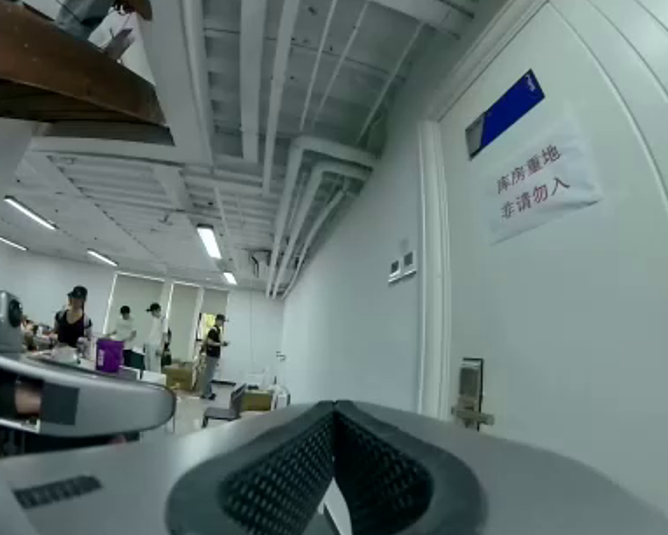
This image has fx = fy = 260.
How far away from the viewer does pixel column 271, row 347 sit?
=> Roughly 3.904 metres from the viewpoint.
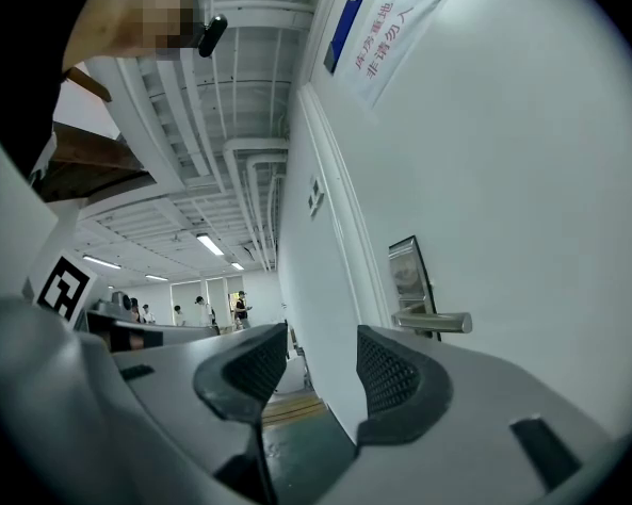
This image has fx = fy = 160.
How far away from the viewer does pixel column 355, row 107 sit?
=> Roughly 0.312 metres from the viewpoint.
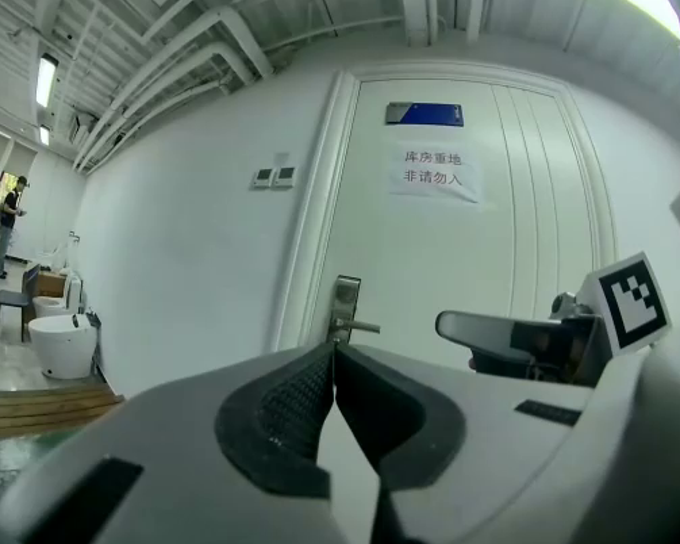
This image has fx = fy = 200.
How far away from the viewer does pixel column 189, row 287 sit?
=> Roughly 0.809 metres from the viewpoint.
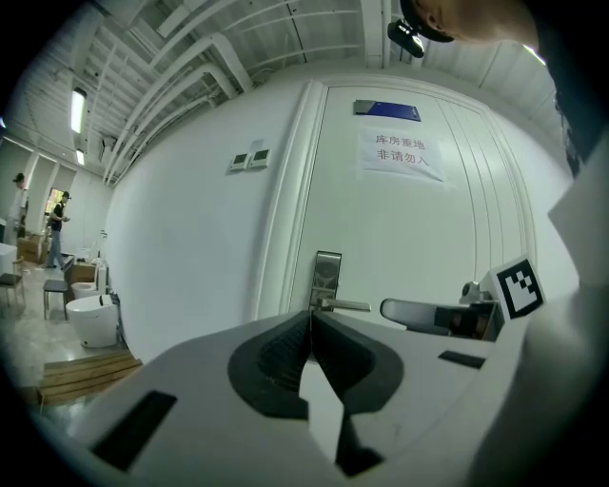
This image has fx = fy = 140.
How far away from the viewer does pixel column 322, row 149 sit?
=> Roughly 0.472 metres from the viewpoint.
